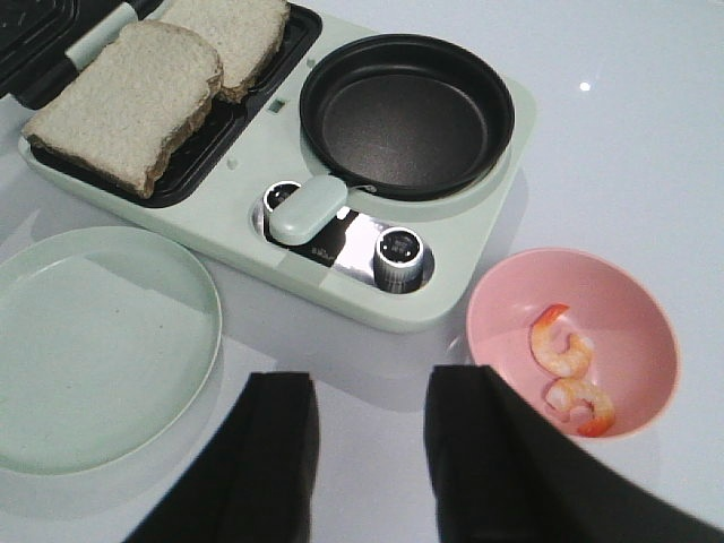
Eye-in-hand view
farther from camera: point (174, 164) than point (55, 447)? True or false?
True
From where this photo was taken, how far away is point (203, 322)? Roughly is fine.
41 cm
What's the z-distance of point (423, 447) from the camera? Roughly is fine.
37 cm
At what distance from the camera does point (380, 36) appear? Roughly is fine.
47 cm
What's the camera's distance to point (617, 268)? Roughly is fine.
38 cm
